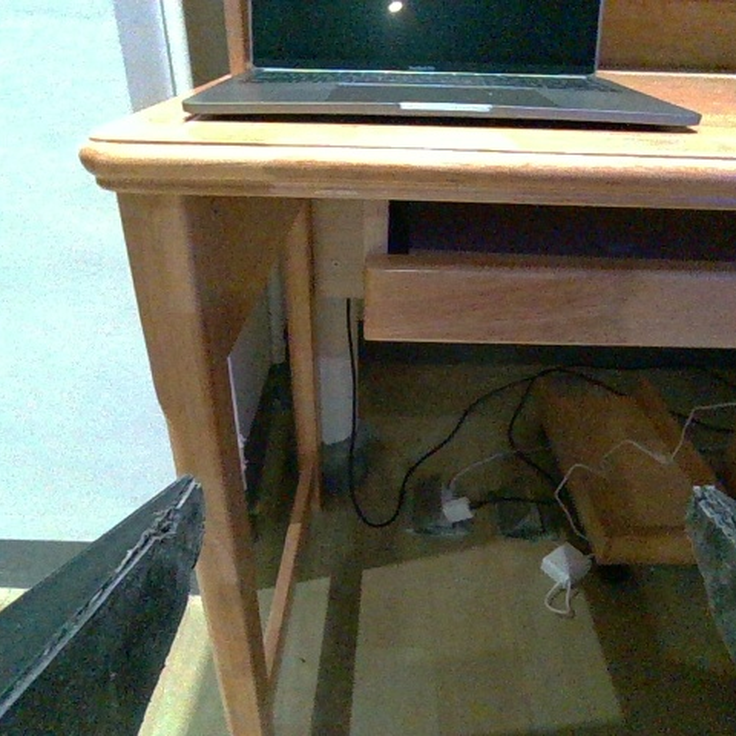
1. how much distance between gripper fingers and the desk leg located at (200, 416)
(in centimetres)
The gap is 32.0 centimetres.
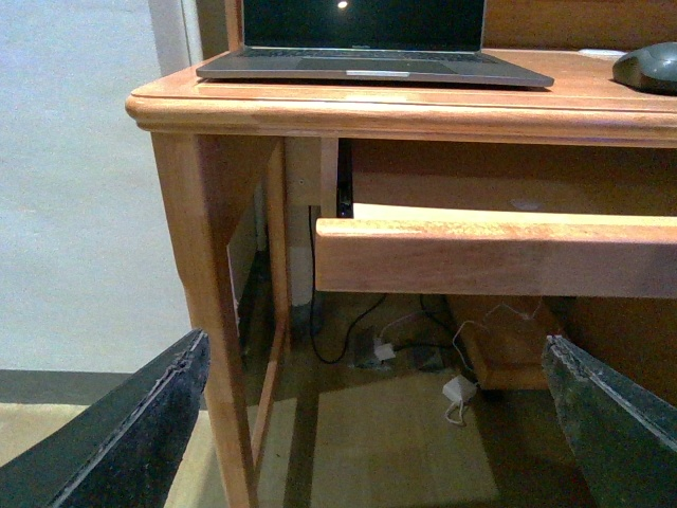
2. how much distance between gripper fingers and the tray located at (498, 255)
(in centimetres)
The gap is 17.3 centimetres.
